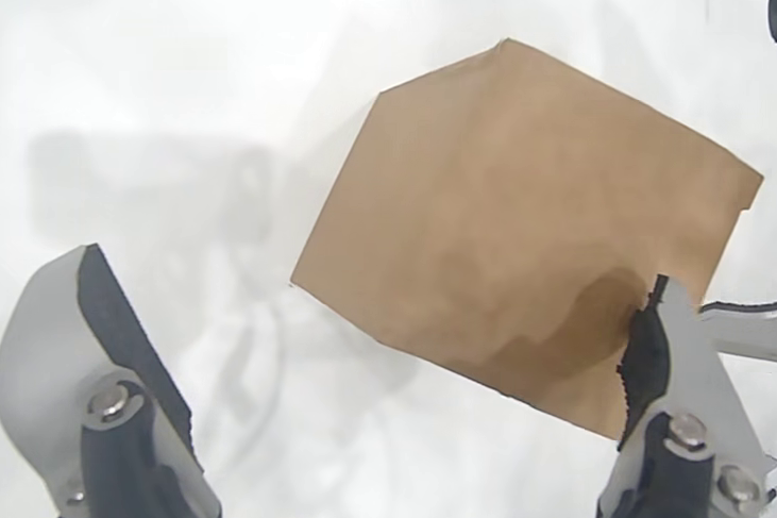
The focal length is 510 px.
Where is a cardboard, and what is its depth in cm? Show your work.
Position in the image: (509, 204)
Opposite edges: (452, 370), (598, 82)
Size in pixels = sqrt((598 - 452)^2 + (370 - 82)^2) = 323 px
True size: about 7.6 cm
Depth = focal length * true size / size in pixels = 510 * 7.6 / 323 = 12.0 cm
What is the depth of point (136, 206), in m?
0.159
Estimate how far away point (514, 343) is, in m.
0.122
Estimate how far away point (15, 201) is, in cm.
14.4
